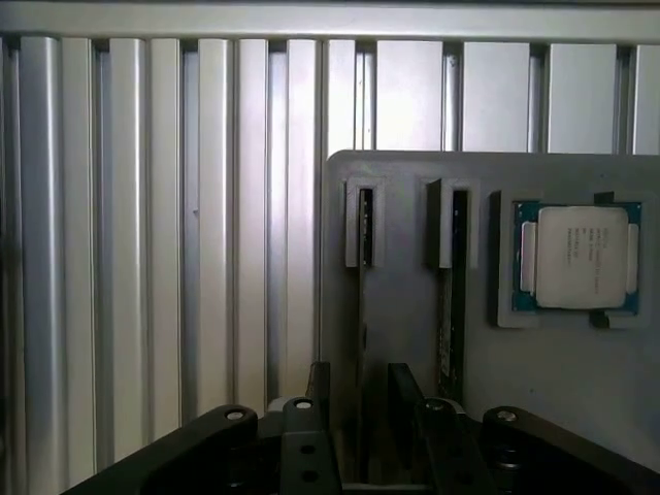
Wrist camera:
<question>Is the surface at (529, 52) less than 100 mm out from the lens? Reply YES or NO.</question>
<answer>NO</answer>
<question>depth of the surface at (128, 261)
[mm] No need to be exact. Reply in plain English.</question>
<answer>The distance from the camera to the surface at (128, 261) is 188 mm.</answer>
<question>Say whether the surface at (475, 209) is located less than 200 mm from the camera that shot this. Reply YES or NO.</question>
<answer>YES</answer>
<question>Camera distance of the surface at (505, 421) (mm)? No need to be exact. Reply in plain English.</question>
<answer>The distance from the camera to the surface at (505, 421) comes out to 98 mm.</answer>
<question>I'm checking: the surface at (284, 435) further than 150 mm from the camera? Reply YES or NO.</question>
<answer>NO</answer>
<question>In this image, is the surface at (101, 396) over 300 mm away from the camera? Reply YES or NO.</question>
<answer>NO</answer>
<question>Between the surface at (284, 435) and the surface at (128, 261), how far is it (mm)? No need to be exact. Reply in plain English.</question>
<answer>As the crow flies, the surface at (128, 261) to the surface at (284, 435) is 133 mm.</answer>
